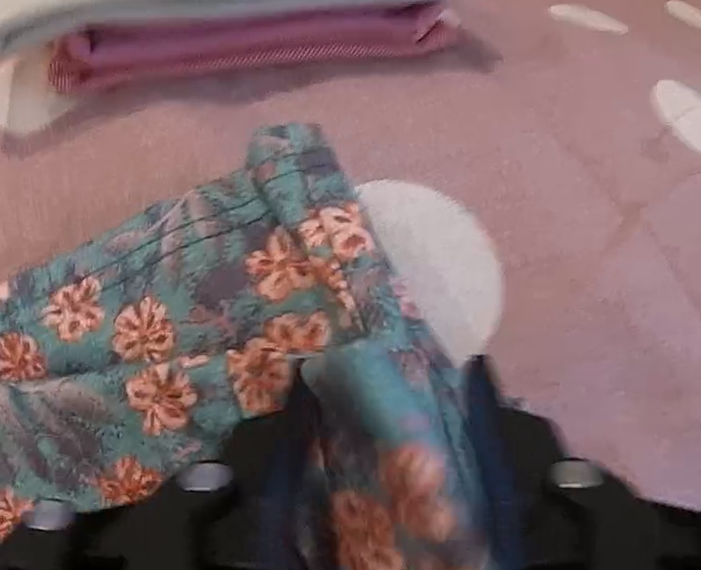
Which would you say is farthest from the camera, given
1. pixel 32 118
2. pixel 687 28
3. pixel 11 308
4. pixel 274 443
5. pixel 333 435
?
pixel 687 28

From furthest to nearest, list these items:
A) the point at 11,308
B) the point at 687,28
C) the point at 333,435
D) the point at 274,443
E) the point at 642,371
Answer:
the point at 687,28
the point at 642,371
the point at 11,308
the point at 333,435
the point at 274,443

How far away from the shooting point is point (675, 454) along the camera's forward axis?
0.484 ft

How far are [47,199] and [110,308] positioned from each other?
55mm

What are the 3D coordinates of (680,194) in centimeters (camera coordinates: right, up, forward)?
(14.1, 3.6, 19.9)

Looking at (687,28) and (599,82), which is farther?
(687,28)

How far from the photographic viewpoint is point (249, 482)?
83 mm

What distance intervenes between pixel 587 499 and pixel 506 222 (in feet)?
0.416

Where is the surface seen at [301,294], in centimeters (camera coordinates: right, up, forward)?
(-1.3, -0.3, 14.7)

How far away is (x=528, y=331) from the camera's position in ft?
0.537

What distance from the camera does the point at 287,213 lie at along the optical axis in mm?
154

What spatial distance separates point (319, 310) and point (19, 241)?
4.12 inches

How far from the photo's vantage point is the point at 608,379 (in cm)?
15.8

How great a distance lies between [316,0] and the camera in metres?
0.197

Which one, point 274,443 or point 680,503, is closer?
point 274,443

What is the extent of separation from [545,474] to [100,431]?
0.106 meters

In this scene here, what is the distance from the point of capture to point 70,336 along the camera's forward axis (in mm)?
139

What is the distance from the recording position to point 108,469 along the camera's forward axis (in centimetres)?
12.4

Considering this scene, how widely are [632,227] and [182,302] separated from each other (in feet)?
0.531

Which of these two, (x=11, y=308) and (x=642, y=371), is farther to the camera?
(x=642, y=371)

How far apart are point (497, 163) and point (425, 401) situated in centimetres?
11.8

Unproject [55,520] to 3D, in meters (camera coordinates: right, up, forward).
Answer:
(-0.047, -0.038, 0.072)

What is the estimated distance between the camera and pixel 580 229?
0.608 ft
